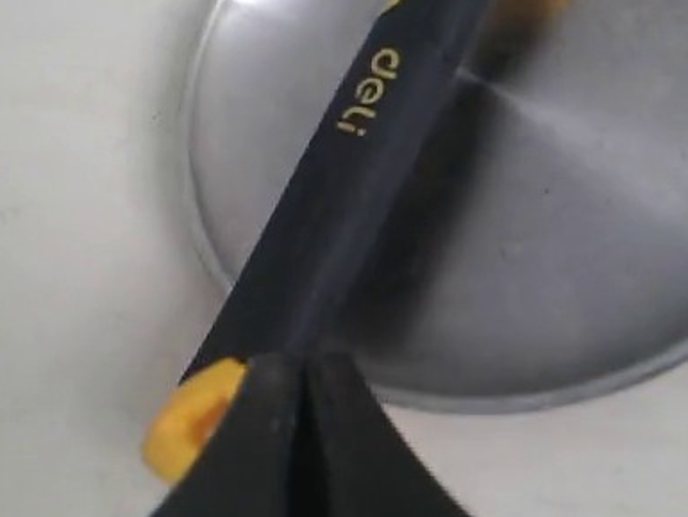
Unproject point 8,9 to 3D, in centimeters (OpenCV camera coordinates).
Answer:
(-14.8, -10.9, 37.5)

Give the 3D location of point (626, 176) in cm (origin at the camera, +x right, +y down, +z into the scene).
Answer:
(7.5, -2.2, 23.9)

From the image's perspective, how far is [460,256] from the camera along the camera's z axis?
251 mm

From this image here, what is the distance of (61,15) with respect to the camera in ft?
1.176

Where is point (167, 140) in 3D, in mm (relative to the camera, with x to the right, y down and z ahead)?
(-64, -43, 315)

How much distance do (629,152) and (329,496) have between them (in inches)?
7.07

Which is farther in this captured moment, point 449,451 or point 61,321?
point 61,321

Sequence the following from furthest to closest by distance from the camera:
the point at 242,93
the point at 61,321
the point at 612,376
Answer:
the point at 61,321
the point at 242,93
the point at 612,376

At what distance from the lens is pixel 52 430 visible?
301 millimetres

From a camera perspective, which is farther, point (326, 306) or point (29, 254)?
point (29, 254)

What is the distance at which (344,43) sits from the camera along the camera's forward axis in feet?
0.930

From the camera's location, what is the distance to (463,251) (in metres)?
0.252

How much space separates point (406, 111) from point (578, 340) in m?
0.072

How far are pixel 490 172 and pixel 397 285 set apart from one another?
42 mm

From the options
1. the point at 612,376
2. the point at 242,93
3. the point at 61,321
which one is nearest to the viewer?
the point at 612,376

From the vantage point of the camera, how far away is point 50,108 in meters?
0.346

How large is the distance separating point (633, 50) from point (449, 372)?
10.2 centimetres

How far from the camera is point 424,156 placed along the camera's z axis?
0.265 meters

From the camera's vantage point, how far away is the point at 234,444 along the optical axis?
9.3 cm

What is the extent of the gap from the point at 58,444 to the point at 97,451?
0.017 metres

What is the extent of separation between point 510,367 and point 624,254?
0.135ft

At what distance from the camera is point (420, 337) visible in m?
0.247

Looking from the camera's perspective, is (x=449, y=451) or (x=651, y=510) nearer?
(x=651, y=510)
